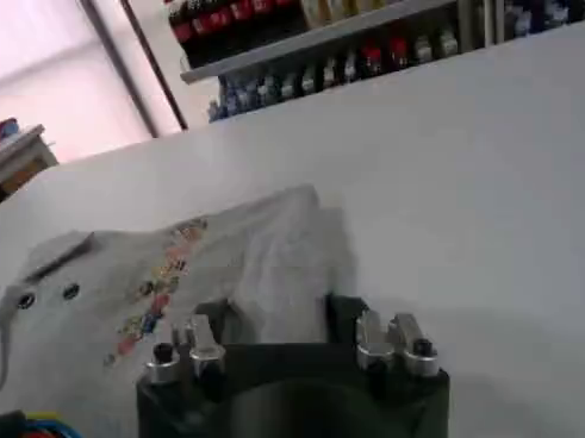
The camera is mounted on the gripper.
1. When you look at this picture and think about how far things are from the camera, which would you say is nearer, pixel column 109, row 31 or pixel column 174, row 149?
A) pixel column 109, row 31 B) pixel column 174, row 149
B
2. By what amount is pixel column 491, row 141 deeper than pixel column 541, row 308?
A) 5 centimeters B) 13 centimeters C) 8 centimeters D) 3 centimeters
B
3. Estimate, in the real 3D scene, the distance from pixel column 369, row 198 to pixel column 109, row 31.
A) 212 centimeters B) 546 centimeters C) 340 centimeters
A
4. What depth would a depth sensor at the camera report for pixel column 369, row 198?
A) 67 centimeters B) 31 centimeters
B
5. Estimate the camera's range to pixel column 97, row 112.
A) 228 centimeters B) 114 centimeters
A
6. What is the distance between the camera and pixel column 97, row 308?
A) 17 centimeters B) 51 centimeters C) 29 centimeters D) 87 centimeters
C
